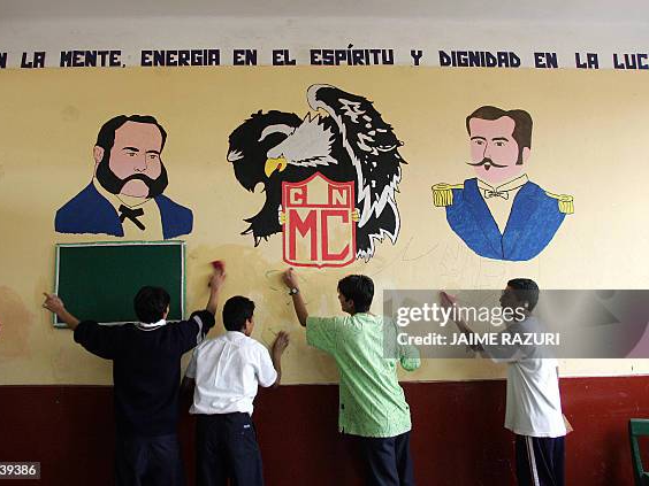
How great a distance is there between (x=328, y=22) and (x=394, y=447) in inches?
100

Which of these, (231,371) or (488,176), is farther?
(488,176)

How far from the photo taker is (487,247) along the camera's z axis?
3027 mm

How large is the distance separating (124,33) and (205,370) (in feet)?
7.11

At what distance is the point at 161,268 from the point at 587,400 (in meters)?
2.63

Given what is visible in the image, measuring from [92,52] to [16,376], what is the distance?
1996mm

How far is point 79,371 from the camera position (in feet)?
9.29

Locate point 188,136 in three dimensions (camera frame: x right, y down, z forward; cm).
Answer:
(-83, -65, 301)

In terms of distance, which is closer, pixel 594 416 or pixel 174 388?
pixel 174 388

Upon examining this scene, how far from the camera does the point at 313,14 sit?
314 centimetres

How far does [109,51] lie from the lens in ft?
10.1

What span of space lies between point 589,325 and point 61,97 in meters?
3.51

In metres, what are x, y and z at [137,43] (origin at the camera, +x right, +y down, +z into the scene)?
(-1.17, -1.25, 3.10)

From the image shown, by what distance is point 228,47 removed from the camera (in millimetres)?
3108

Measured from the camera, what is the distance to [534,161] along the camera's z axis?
312 centimetres

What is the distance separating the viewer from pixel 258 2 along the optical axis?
2993mm

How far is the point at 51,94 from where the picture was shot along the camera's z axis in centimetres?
302

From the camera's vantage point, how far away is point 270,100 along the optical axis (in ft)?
10.0

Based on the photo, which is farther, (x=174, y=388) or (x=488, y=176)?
(x=488, y=176)

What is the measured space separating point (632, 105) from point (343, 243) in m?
2.07

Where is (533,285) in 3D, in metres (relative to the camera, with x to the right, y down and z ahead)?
(1.16, 0.24, 2.77)
